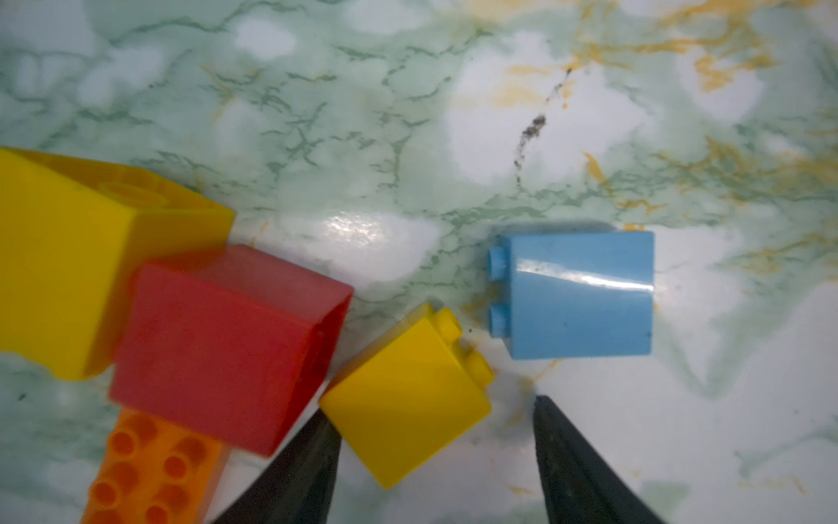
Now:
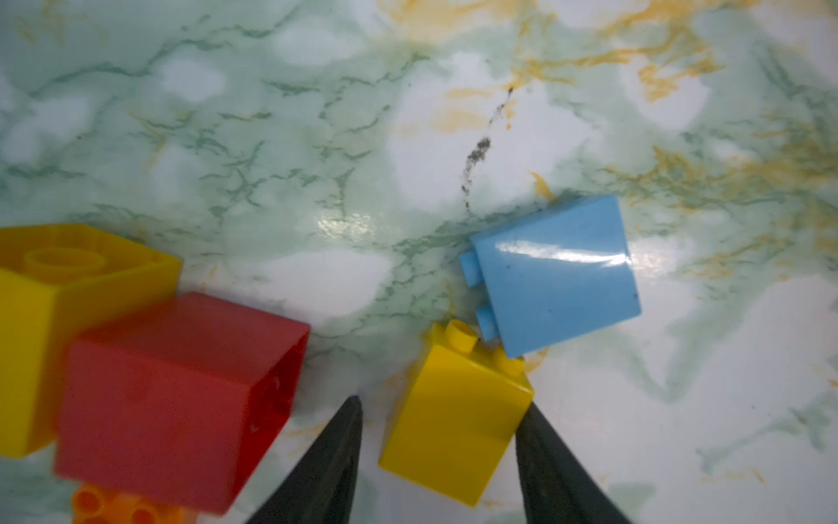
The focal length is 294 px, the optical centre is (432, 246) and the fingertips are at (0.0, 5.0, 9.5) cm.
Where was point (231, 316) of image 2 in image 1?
[281, 269]
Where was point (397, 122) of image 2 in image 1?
[457, 93]
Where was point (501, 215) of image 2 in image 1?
[551, 192]
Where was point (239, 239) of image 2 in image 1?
[293, 196]
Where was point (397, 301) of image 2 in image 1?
[441, 270]
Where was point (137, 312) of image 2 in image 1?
[195, 252]
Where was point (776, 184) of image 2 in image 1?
[828, 182]
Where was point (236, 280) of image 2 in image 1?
[286, 237]
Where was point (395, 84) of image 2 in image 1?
[457, 57]
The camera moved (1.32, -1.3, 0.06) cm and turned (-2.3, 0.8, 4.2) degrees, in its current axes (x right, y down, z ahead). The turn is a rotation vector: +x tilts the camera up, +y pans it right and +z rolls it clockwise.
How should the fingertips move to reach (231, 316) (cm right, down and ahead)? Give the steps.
Match in image 1: (281, 269)
Lens distortion: small
Corrected for the turn = (281, 269) rotated by (2.3, -0.8, -4.2) degrees = (278, 268)
Parallax in y = 268 - 316 = -48 px
Pixels from centre = 268 - 246 = 22 px
Depth = (focal length × move down - pixels from centre × move ahead) / parallax = (294 × (-1.3) - 22 × 0.06) / (-48) = (-382.2 - 1.32) / (-48) = -383.52 / (-48) = 8.0 cm
Right of the camera = (x - centre x) × depth / focal length = (231 - 432) × 8.0 / 294 = -5.5 cm
Down from the camera = (y - centre y) × depth / focal length = (316 - 246) × 8.0 / 294 = 1.9 cm
Offset = (right, down, depth) - fingertips = (-5.5, 1.9, 8.0) - (0.0, 5.0, 9.5) = (-5.5, -3.1, -1.5) cm
Is that point where the fingertips would close? no
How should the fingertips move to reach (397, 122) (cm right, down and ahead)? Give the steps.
Match in image 1: (457, 93)
Lens distortion: small
Corrected for the turn = (457, 93) rotated by (2.3, -0.8, -4.2) degrees = (441, 77)
Parallax in y = 77 - 122 = -45 px
Pixels from centre = 77 - 246 = -169 px
Depth = (focal length × move down - pixels from centre × move ahead) / parallax = (294 × (-1.3) - (-169) × 0.06) / (-45) = (-382.2 - (-10.14)) / (-45) = -372.06 / (-45) = 8.3 cm
Right of the camera ≈ -1.0 cm
Down from the camera ≈ -3.3 cm
Offset = (right, down, depth) - fingertips = (-1.0, -3.3, 8.3) - (0.0, 5.0, 9.5) = (-1.0, -8.3, -1.2) cm
Is that point where the fingertips would close? no
